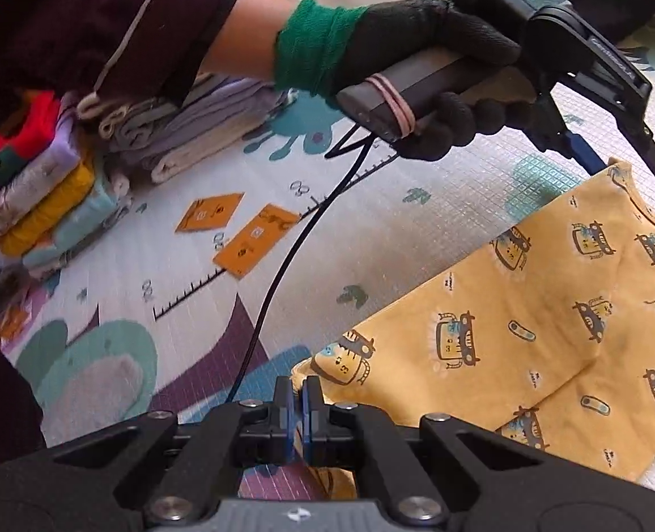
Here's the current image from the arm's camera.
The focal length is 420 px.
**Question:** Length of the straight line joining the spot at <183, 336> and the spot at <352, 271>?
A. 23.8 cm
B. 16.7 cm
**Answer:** B. 16.7 cm

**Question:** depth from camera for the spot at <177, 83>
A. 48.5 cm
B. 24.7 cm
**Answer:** B. 24.7 cm

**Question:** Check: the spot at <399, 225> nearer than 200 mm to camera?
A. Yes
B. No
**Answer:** B. No

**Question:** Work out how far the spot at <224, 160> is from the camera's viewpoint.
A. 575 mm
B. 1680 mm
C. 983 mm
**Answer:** A. 575 mm

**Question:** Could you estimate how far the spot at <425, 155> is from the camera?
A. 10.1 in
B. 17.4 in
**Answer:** A. 10.1 in

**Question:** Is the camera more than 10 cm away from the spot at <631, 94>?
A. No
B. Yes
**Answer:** B. Yes

